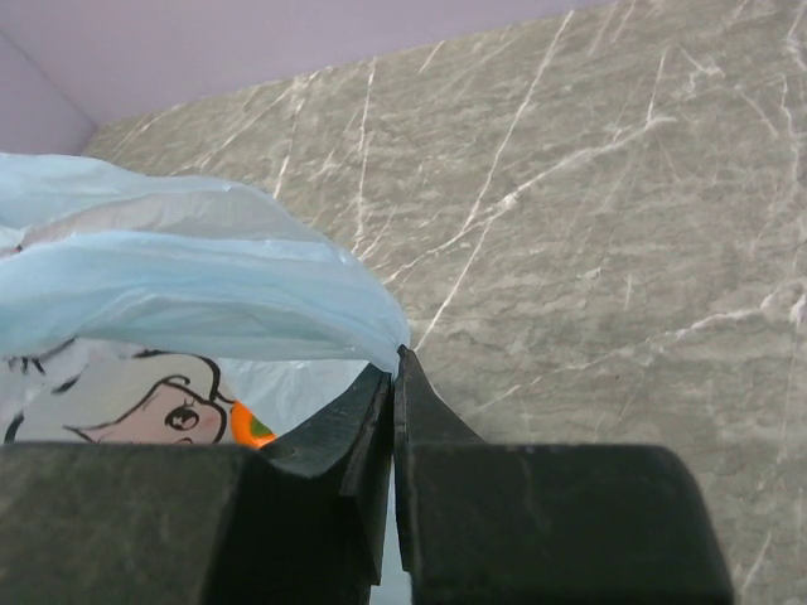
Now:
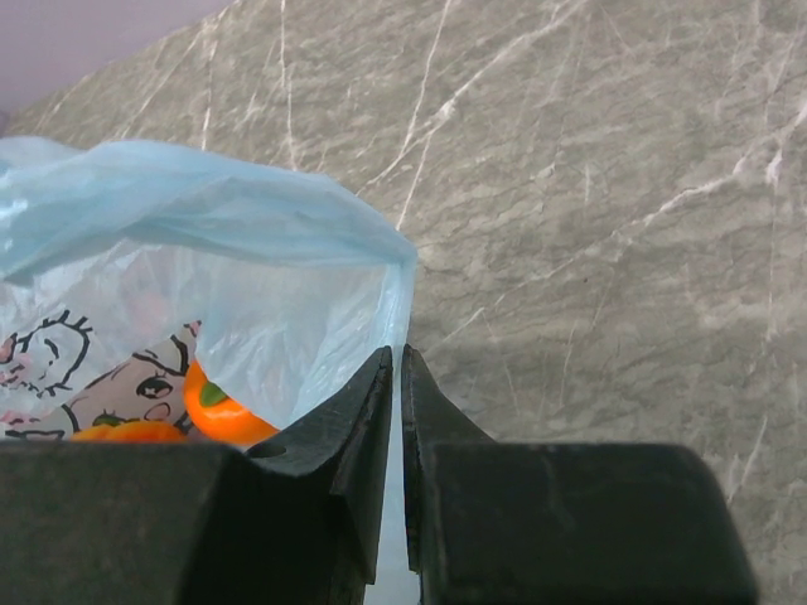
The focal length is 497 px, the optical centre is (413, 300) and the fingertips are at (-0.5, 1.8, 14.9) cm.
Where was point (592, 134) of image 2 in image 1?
[637, 248]
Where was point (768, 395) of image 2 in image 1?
[774, 513]
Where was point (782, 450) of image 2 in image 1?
[782, 567]
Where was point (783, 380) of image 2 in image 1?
[789, 502]
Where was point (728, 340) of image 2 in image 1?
[741, 456]
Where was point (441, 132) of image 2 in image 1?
[501, 220]
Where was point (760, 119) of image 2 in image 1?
[790, 263]
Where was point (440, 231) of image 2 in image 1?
[489, 308]
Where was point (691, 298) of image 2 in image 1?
[712, 411]
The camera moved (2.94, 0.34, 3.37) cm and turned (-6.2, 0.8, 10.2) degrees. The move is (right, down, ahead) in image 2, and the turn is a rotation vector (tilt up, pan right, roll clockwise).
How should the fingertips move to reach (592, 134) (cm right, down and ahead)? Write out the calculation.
Same point in image 1: (637, 248)
Lens distortion: small
Corrected for the turn = (637, 248) rotated by (6.2, -0.8, -10.2) degrees = (616, 154)
Disparity in x = 616 - 592 = 24 px
Pixels from centre = 616 - 413 = 203 px
Depth = (focal length * move right - pixels from centre * move ahead) / disparity = (497 * 2.94 - 203 * 3.37) / 24 = (1461.18 - 684.11) / 24 = 777.07 / 24 = 32.4 cm
Right of the camera = (x - centre x) * depth / focal length = (592 - 413) * 32.4 / 497 = 11.7 cm
Down from the camera = (y - centre y) * depth / focal length = (134 - 300) * 32.4 / 497 = -10.8 cm
Offset = (right, down, depth) - fingertips = (11.7, -10.8, 32.4) - (-0.5, 1.8, 14.9) = (12.2, -12.6, 17.5) cm
Between the fingers? no
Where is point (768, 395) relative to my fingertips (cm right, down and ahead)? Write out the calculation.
Same point in image 1: (774, 513)
Lens distortion: small
Corrected for the turn = (774, 513) rotated by (6.2, -0.8, -10.2) degrees = (778, 388)
Disparity in x = 778 - 768 = 10 px
Pixels from centre = 778 - 413 = 365 px
Depth = (focal length * move right - pixels from centre * move ahead) / disparity = (497 * 2.94 - 365 * 3.37) / 10 = (1461.18 - 1230.05) / 10 = 231.13 / 10 = 23.1 cm
Right of the camera ≈ 16.8 cm
Down from the camera ≈ 4.5 cm
Offset = (right, down, depth) - fingertips = (16.8, 4.5, 23.1) - (-0.5, 1.8, 14.9) = (17.3, 2.7, 8.2) cm
Between the fingers? no
